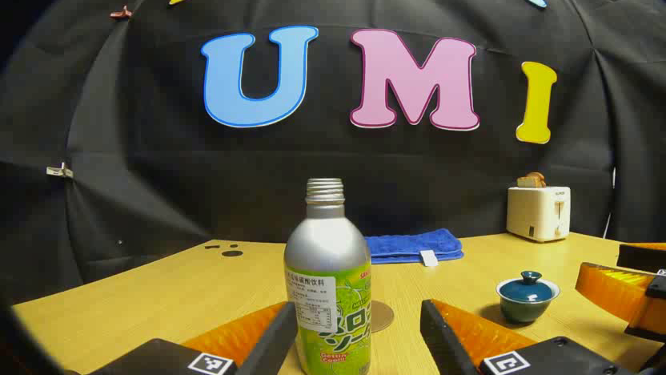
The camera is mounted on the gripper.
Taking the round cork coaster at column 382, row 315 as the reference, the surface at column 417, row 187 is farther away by 31.8 centimeters.
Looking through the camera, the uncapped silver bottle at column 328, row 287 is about 14.2 centimeters away.
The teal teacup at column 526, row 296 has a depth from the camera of 18.1 centimeters.
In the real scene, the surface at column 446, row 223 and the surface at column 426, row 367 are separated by 50.2 centimeters, point to point.
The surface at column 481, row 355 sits 7.0 centimeters from the camera.
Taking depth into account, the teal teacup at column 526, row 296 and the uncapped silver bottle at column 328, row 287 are 20.9 centimeters apart.
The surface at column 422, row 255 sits 48.4 centimeters from the camera.
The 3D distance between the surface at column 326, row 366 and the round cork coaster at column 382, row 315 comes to 14.8 centimeters.
